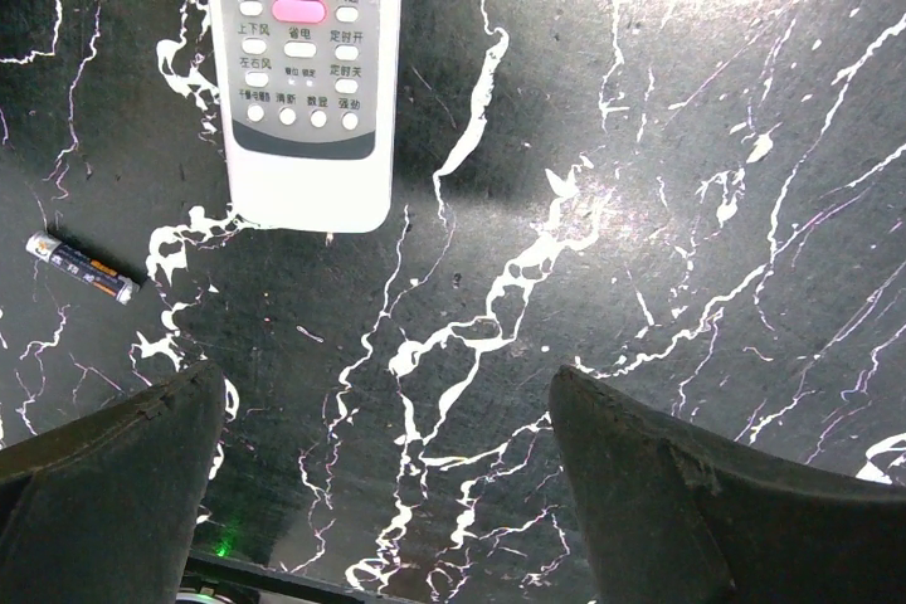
Would the hand remain short of the remote control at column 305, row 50 following a 5.6 cm forward move along its axis? yes
Tell me the sideways offset of the remote control relative to the end effector. No need to be exact. left 2 cm
